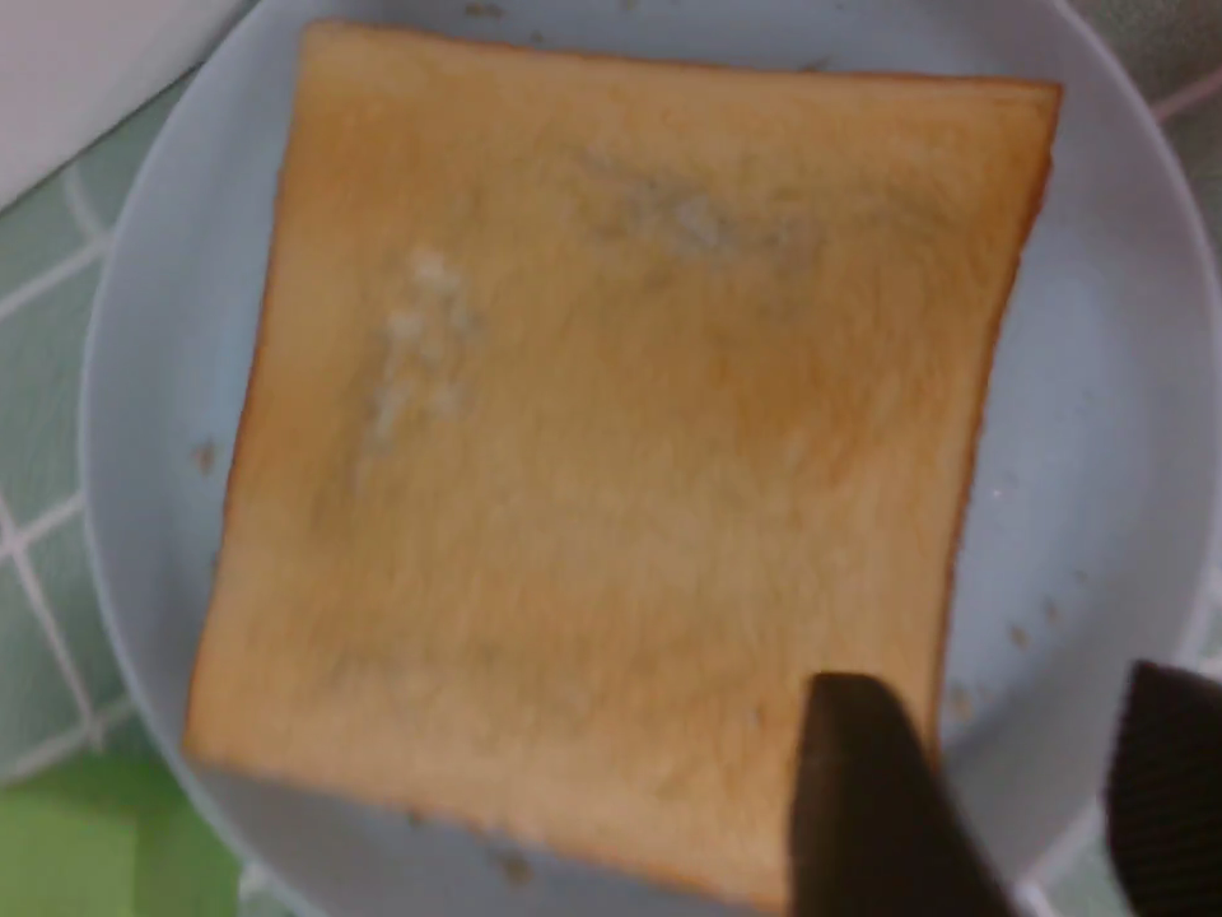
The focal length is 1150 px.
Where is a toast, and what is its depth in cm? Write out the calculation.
Location: (598, 419)
Edge pixels: (546, 846), (682, 65)
Span in the image = sqrt((682 - 546)^2 + (846 - 65)^2) = 793 px
Actual span: about 11.4 cm
Depth = focal length * actual span / span in the image = 1150 * 11.4 / 793 = 16.5 cm
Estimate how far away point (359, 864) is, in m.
0.195
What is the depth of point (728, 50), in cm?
20.5
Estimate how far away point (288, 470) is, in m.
0.181
